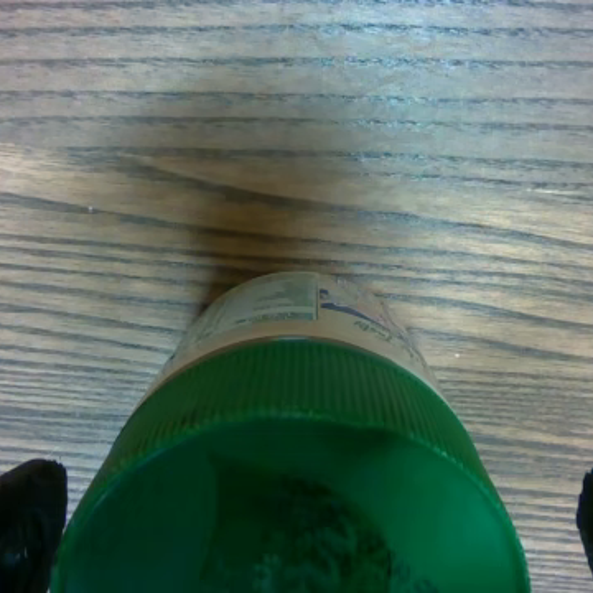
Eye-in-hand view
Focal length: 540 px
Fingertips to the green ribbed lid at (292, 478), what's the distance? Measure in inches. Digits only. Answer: 1.1
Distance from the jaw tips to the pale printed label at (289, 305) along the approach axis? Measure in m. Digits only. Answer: 0.029
